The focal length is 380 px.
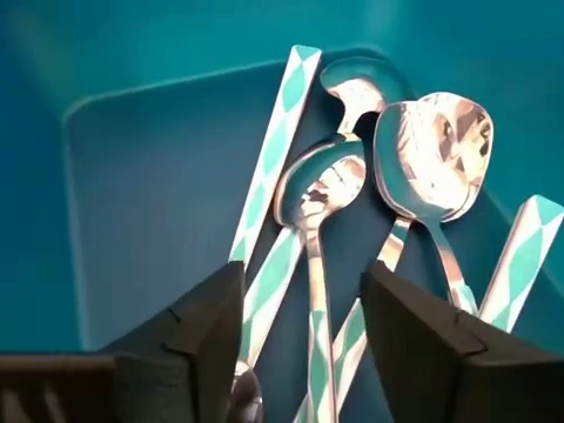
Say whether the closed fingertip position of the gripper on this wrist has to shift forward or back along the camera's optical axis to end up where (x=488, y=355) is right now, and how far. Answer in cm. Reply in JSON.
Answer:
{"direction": "back", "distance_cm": 5.0}

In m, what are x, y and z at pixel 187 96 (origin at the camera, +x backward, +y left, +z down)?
(-0.184, 0.046, -0.056)

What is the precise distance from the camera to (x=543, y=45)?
142 mm

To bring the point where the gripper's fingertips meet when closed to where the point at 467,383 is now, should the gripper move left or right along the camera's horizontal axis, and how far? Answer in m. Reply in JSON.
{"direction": "right", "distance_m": 0.023}

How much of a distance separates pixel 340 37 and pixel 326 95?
0.041 m

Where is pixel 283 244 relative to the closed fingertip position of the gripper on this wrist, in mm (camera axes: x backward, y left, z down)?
(-27, 5, -7)

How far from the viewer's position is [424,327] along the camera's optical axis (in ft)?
0.233

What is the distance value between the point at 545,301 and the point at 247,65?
0.546 feet

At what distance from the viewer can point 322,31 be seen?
0.197 meters

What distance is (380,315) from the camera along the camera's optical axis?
0.091 m

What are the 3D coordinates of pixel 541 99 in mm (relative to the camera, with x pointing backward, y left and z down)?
(-147, -97, -42)

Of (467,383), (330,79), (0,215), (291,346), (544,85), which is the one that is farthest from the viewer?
(330,79)

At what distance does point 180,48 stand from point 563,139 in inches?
6.43

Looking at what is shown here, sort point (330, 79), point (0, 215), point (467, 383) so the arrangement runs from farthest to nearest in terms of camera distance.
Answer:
1. point (330, 79)
2. point (0, 215)
3. point (467, 383)

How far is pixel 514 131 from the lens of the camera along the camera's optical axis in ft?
0.517

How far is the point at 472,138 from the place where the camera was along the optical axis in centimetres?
15.7

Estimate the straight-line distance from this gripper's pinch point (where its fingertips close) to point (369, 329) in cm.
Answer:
2.3

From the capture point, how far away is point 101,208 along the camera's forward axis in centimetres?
14.8

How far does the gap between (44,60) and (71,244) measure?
79 millimetres

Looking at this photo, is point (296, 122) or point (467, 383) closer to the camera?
point (467, 383)

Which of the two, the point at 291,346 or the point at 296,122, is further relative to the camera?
the point at 296,122

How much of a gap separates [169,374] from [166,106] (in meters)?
0.154

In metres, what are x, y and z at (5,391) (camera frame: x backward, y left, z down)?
(-0.034, 0.026, 0.017)

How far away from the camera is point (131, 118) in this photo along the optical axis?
0.174m

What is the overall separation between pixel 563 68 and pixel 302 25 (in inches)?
4.43

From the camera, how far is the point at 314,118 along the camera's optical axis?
7.02 inches

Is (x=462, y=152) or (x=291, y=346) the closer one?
(x=291, y=346)
